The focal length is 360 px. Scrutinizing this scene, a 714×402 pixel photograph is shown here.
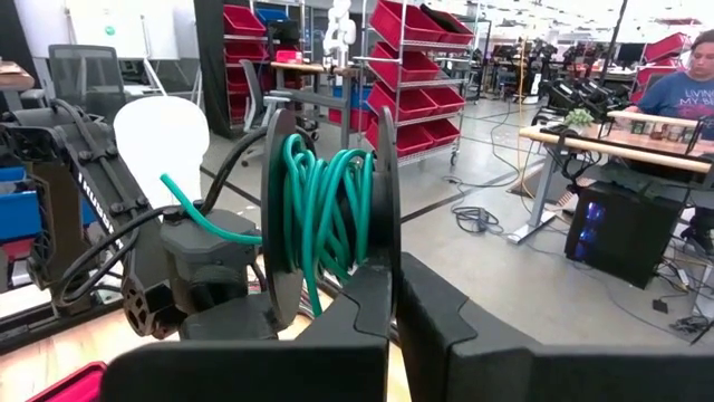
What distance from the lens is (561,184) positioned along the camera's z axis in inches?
110.11

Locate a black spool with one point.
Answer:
[384,210]

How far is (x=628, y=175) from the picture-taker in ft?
6.77

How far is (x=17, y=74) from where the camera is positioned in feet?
5.88

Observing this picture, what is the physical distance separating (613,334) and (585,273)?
0.53 metres

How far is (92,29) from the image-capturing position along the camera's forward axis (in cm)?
350.8

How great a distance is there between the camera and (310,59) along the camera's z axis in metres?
3.95

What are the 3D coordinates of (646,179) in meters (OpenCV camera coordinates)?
(1.603, -0.133, 1.992)

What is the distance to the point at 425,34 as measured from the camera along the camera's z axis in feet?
9.68

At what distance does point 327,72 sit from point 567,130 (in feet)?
7.07

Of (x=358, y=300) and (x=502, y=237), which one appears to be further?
(x=502, y=237)

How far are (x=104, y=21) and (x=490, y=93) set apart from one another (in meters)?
5.03

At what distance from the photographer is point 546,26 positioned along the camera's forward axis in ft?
16.06

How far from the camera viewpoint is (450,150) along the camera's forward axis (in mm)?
4293

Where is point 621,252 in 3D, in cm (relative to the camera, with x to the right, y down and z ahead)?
(154.7, 29.2, 210.2)

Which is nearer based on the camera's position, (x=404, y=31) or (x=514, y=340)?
(x=514, y=340)

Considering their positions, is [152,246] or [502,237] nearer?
[152,246]

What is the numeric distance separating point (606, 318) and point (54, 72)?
14.190ft
